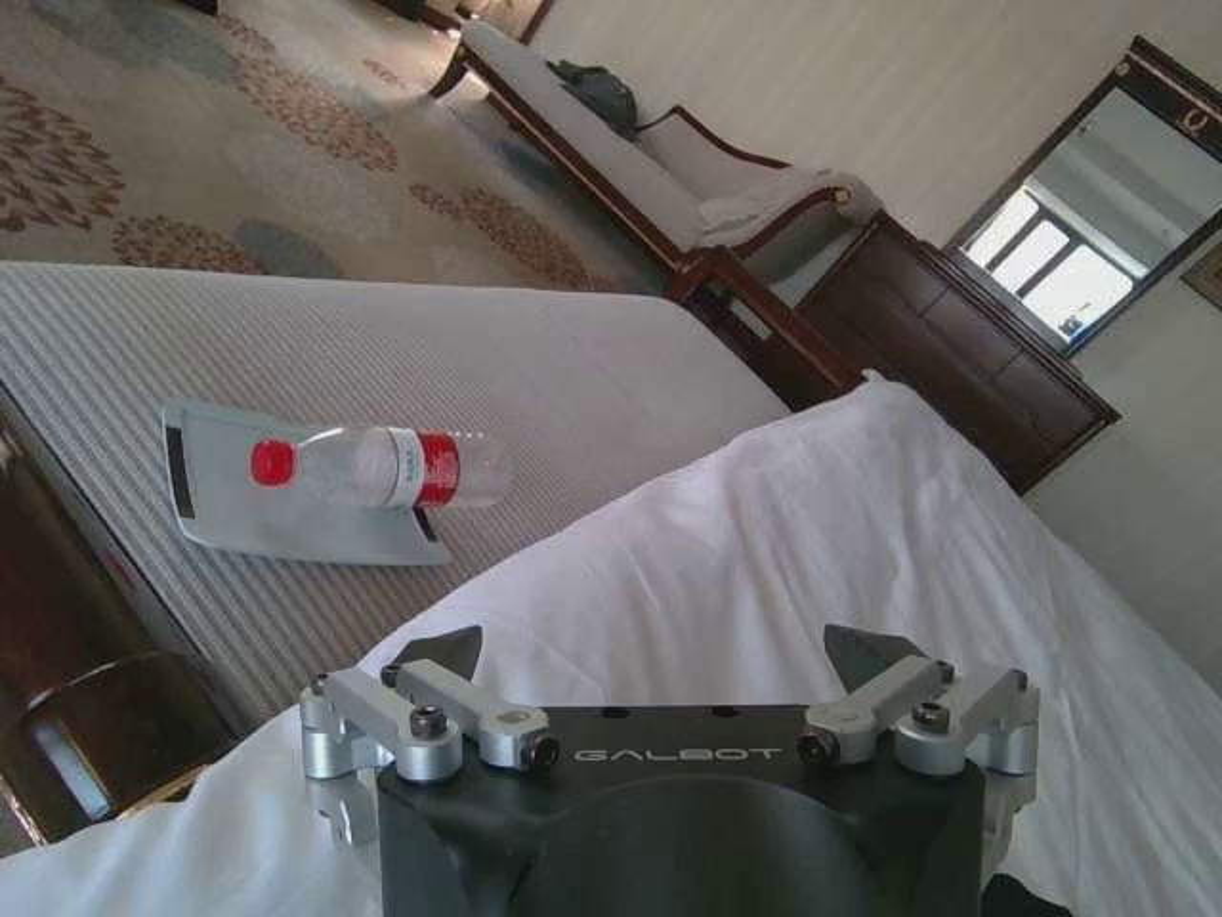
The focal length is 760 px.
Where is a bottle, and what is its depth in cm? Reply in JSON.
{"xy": [373, 465], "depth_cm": 55.6}
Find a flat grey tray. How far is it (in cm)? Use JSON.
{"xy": [231, 522], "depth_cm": 49.0}
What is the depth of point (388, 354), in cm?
78.6
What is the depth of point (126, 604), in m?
0.29
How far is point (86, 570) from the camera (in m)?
0.29
